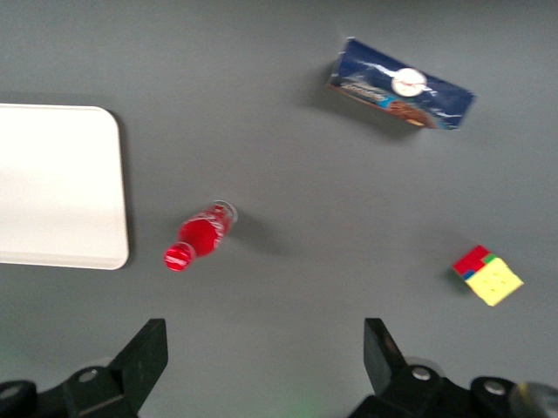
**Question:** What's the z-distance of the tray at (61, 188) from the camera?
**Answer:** 551 mm

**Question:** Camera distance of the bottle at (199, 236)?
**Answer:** 413 mm

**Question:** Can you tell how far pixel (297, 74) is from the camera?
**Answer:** 487 mm

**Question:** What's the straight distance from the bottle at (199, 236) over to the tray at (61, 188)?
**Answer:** 305 mm

